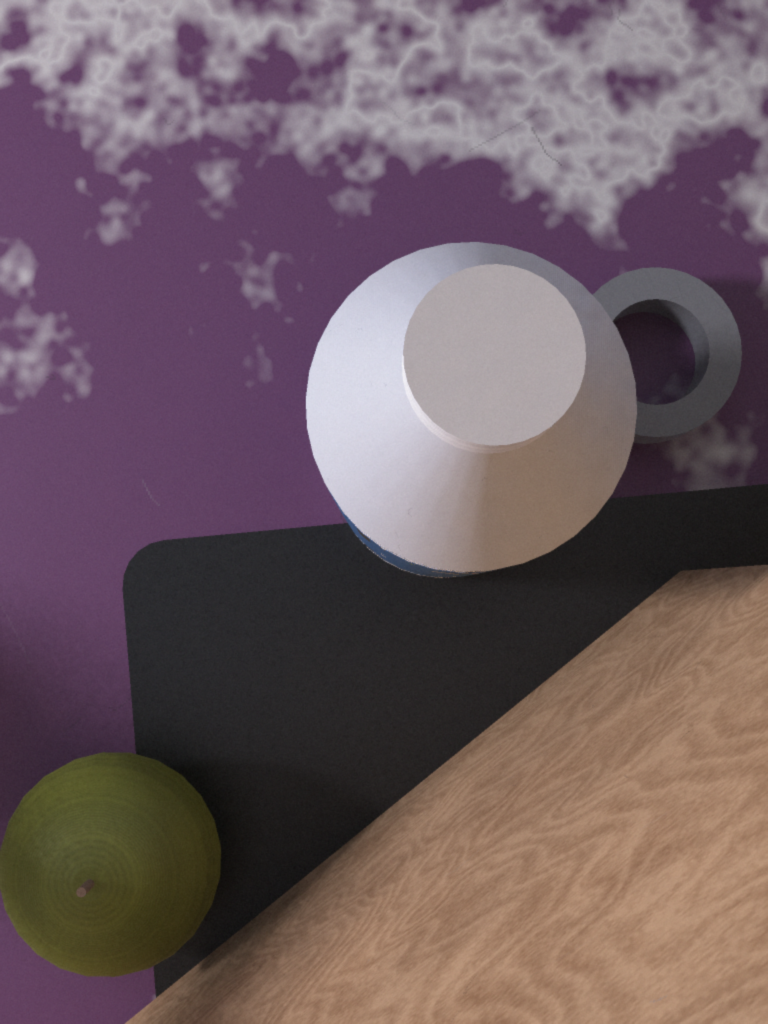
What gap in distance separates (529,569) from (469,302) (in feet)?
0.685

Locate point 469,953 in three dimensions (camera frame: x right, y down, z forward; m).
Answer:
(0.013, 0.069, 0.214)

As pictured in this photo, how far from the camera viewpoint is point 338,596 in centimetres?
42.4

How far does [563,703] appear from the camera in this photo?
36.1 cm

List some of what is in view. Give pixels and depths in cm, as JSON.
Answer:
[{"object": "bottle", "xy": [475, 396], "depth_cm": 22.4}]

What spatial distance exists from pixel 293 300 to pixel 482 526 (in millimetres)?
183

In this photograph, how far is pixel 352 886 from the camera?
0.344m

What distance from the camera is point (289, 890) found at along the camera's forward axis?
417 millimetres

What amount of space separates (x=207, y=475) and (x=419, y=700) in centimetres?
9.6

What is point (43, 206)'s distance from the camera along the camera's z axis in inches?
17.01

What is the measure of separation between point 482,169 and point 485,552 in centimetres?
19.4

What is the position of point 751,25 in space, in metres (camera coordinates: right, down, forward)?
(0.117, -0.155, 0.435)

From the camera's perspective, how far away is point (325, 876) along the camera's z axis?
0.390m

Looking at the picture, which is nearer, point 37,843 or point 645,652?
point 645,652

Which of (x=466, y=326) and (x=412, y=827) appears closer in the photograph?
(x=466, y=326)

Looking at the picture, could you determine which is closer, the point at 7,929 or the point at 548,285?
the point at 548,285

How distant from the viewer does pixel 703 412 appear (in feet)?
1.341

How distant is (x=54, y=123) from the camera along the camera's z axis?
43.4 centimetres
